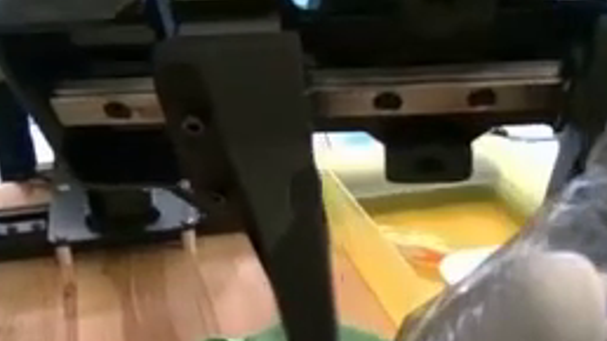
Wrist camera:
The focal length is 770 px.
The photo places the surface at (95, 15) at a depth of 15.5 centimetres.
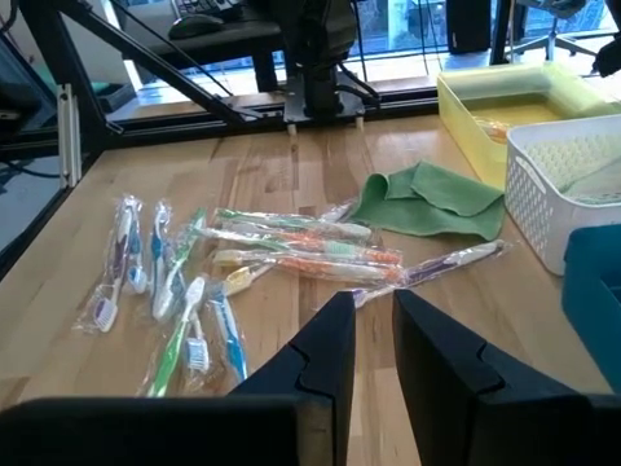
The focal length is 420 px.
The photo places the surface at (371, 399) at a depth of 29.8 centimetres.
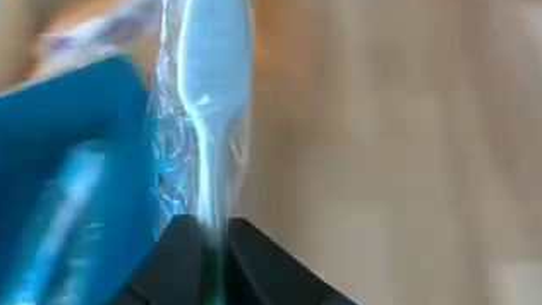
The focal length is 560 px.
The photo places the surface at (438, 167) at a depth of 29.7 centimetres.
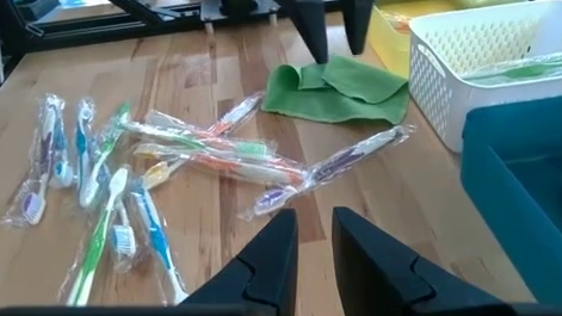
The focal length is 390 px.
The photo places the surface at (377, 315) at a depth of 7.0 centimetres.
